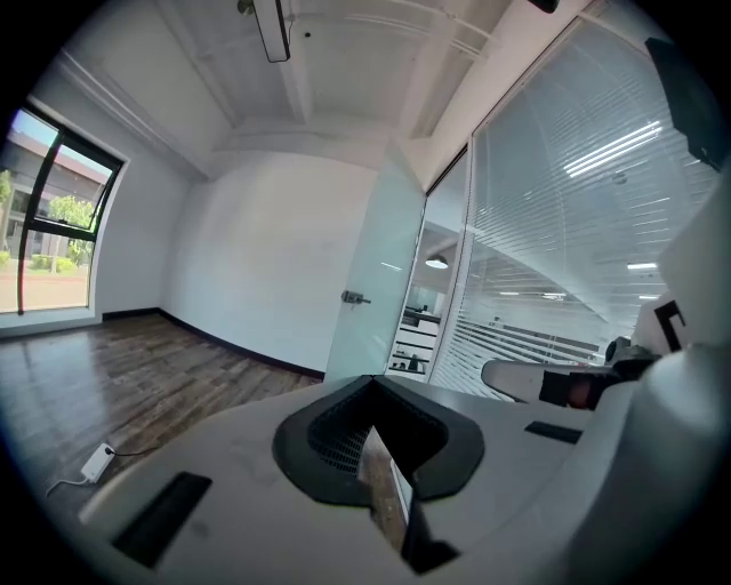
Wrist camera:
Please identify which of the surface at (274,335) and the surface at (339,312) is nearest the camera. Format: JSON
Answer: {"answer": "surface at (339,312)"}
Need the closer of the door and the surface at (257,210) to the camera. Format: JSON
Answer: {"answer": "door"}
